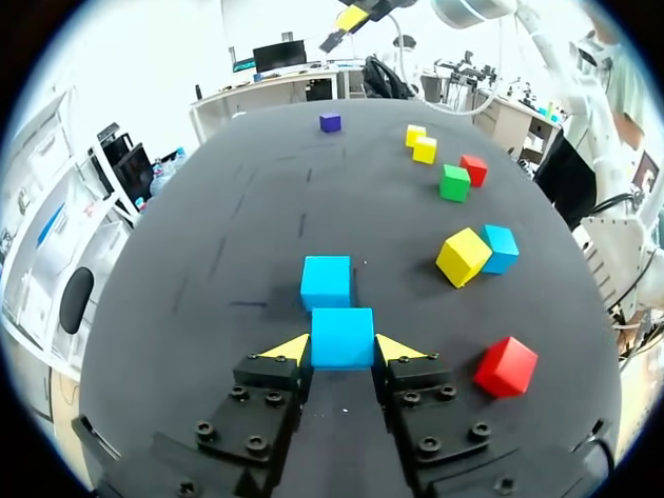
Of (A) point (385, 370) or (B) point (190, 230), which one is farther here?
(B) point (190, 230)

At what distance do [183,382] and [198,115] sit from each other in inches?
118.06

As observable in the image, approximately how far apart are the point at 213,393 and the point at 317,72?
2.48m

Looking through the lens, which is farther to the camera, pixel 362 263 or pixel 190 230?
pixel 190 230

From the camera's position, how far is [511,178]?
260 mm

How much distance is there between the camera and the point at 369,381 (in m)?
0.12

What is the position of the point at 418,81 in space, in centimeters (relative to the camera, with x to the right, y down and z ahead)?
(75.8, -152.0, 146.1)

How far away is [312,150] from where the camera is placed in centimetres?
32.7

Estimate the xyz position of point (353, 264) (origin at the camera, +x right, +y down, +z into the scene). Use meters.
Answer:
(0.018, 0.013, 0.182)

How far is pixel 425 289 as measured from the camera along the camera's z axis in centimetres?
16.1

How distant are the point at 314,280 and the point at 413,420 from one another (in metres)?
0.10

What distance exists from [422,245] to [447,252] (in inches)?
1.41

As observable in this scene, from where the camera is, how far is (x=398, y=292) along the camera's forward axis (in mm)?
162

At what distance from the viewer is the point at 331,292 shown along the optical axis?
13.5 cm

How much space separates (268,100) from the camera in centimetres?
246.5

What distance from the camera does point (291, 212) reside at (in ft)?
0.76

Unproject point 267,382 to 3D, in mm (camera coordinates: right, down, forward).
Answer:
(-24, 47, 66)

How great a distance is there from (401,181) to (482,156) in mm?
206

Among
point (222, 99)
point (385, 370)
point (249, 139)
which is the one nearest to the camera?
point (385, 370)

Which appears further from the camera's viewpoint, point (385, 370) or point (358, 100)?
point (358, 100)

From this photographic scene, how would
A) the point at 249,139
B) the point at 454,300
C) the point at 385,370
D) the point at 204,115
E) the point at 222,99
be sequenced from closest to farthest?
the point at 385,370, the point at 454,300, the point at 249,139, the point at 204,115, the point at 222,99

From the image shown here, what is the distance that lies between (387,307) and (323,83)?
7.810ft

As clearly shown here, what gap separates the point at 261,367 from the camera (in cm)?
7.0
